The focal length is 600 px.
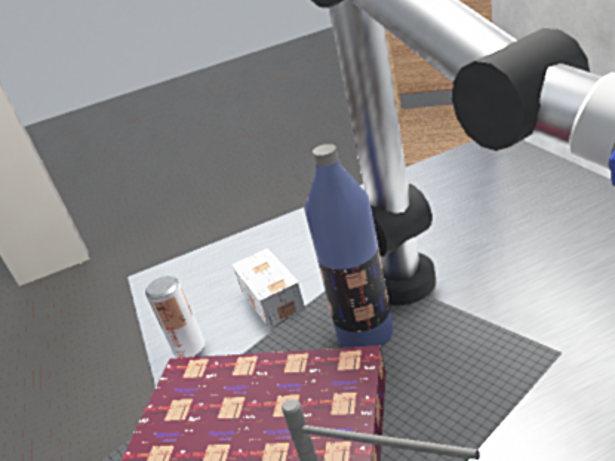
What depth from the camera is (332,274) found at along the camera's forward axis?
81.4cm

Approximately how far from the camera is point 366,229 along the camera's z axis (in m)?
0.787

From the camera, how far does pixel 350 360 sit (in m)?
0.795

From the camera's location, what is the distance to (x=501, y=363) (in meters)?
0.801

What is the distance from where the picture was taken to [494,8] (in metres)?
1.266

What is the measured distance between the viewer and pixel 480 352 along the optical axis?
82.8cm

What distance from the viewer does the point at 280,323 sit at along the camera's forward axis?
3.215 ft

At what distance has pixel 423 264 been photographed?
970 mm

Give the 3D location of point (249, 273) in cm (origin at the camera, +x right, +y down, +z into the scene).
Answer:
(-9.8, 7.4, 101.6)

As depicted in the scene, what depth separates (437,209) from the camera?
1169mm
